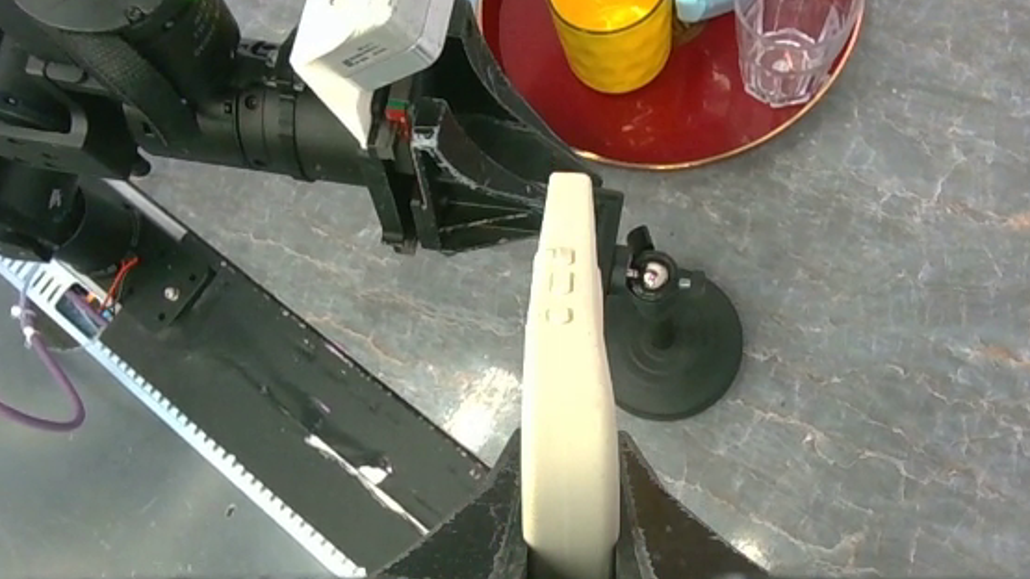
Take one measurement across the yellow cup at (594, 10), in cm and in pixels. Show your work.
True span ≈ 8.4 cm
Endpoints: (552, 10), (670, 10)
Span in pixels = 670 - 552 = 118 px
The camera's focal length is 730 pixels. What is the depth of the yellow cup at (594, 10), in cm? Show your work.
Distance = focal length × true span / span in pixels = 730 × 8.4 / 118 = 52.0 cm
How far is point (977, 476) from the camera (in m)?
0.484
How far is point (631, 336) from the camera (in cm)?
52.2
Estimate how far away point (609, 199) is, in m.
0.360
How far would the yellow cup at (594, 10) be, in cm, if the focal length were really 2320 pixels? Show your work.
Distance = focal length × true span / span in pixels = 2320 × 8.4 / 118 = 165.2 cm
